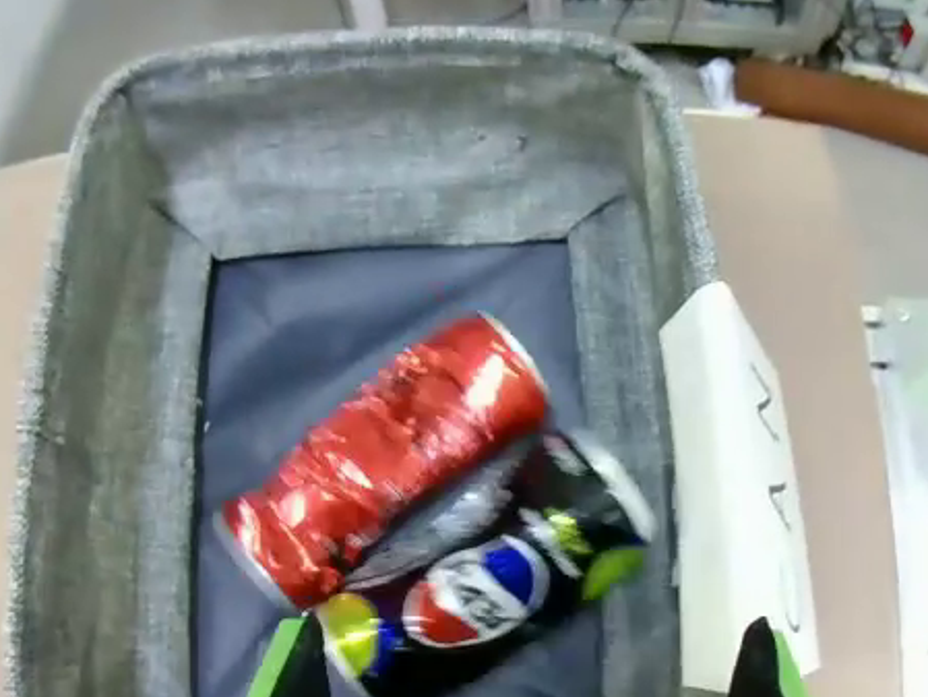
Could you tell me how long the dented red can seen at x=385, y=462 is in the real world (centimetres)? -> Maybe 12.2 cm.
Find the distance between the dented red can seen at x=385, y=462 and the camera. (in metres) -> It's roughly 0.255 m from the lens.
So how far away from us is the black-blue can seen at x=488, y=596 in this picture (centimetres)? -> Close to 25.1 cm.
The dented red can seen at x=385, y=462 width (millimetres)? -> I'd put it at 45 mm.
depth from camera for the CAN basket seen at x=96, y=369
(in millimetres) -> The CAN basket seen at x=96, y=369 sits about 267 mm away.
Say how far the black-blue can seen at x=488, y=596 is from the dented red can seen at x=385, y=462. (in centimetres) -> ~5.8 cm
